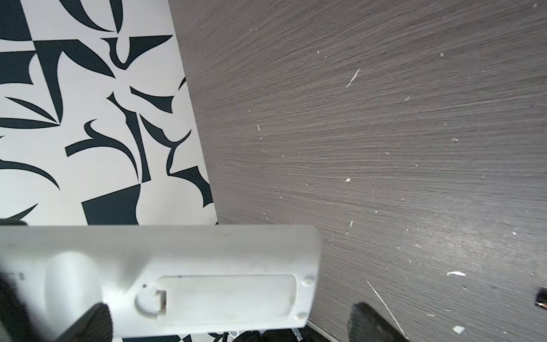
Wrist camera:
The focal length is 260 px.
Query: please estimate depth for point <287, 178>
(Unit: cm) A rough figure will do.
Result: Depth: 44 cm.
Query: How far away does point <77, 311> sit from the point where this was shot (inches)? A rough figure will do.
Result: Close to 4 in.
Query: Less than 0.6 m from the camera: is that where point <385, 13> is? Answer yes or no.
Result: yes
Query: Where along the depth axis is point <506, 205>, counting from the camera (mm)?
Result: About 254 mm from the camera.
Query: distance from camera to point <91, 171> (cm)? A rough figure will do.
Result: 54 cm or so.
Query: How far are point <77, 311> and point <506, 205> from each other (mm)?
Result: 313 mm
